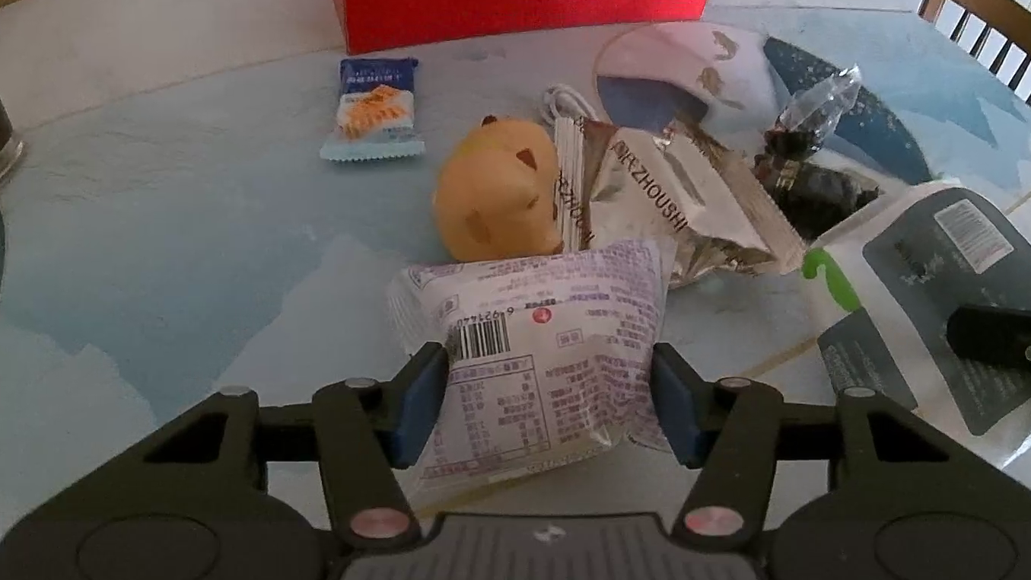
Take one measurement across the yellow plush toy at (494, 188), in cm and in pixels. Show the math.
True span ~ 4.4 cm
Edges: (436, 191), (554, 185)
Apparent span = sqrt((554 - 436)**2 + (191 - 185)**2) = 118 px
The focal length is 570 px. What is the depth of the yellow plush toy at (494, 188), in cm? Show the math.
Distance from the camera = focal length * true span / apparent span = 570 * 4.4 / 118 = 21.3 cm
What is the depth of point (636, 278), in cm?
15.2
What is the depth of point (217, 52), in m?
0.33
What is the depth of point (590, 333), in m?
0.14
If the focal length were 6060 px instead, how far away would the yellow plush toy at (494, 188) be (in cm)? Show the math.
Distance from the camera = focal length * true span / apparent span = 6060 * 4.4 / 118 = 226.0 cm
